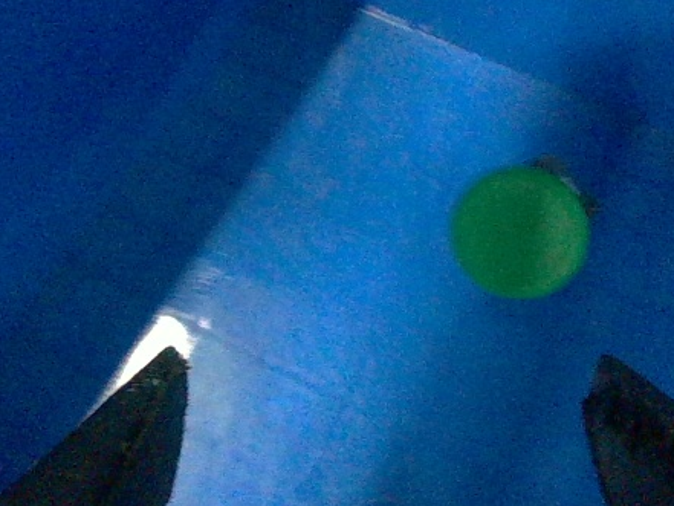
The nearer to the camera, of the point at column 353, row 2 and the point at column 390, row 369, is the point at column 390, row 369.
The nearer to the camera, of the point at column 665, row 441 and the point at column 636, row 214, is the point at column 665, row 441.
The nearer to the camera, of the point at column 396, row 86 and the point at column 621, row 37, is the point at column 621, row 37.
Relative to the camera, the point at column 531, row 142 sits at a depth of 11 inches.
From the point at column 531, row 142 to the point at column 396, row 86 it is 3 inches.
